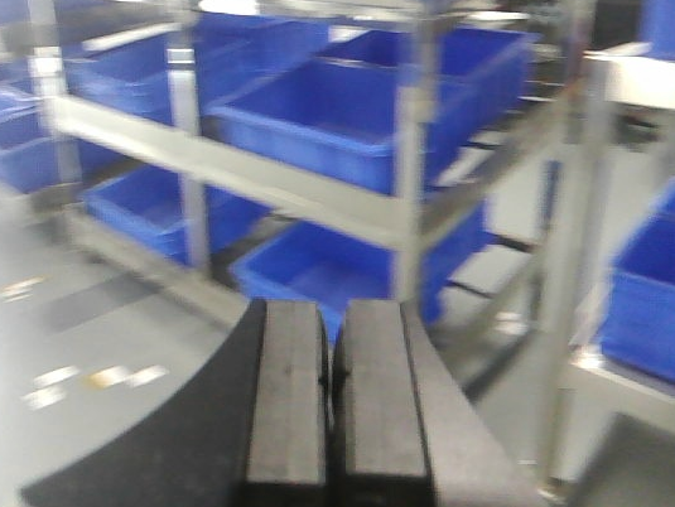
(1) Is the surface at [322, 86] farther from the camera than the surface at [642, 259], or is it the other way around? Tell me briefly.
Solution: The surface at [322, 86], it's more distant.
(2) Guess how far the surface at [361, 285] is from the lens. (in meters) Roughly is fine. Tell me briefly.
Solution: Estimated at 1.7 meters.
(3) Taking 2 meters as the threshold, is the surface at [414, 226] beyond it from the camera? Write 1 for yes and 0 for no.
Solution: 0
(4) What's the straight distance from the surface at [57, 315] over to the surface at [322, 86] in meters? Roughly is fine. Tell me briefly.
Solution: Roughly 1.0 meters.
